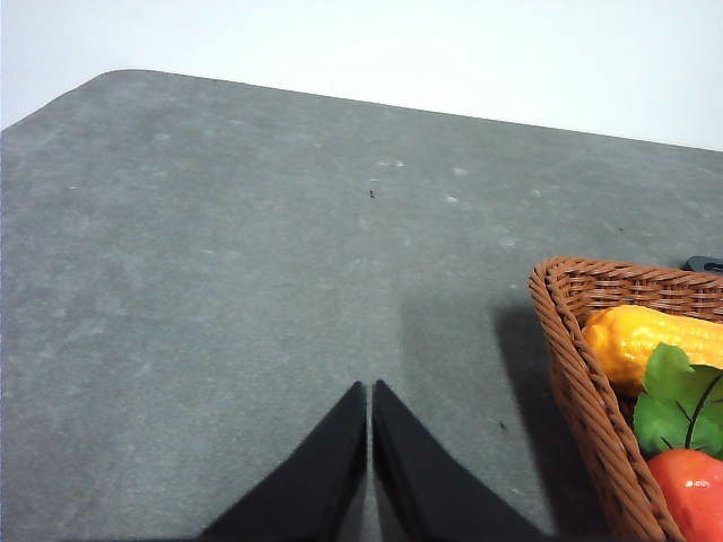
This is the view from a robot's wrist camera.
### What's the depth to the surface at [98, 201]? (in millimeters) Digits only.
405

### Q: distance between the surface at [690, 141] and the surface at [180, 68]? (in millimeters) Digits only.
736

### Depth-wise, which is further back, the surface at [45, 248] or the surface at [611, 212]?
surface at [611, 212]

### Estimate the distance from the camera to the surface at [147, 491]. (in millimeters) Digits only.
220

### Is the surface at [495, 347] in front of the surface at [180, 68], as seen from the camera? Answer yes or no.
Yes.

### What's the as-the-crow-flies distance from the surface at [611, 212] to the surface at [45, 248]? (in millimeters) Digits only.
499

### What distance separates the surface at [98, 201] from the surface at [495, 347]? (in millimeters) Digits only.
321

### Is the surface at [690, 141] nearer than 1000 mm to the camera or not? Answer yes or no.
Yes.

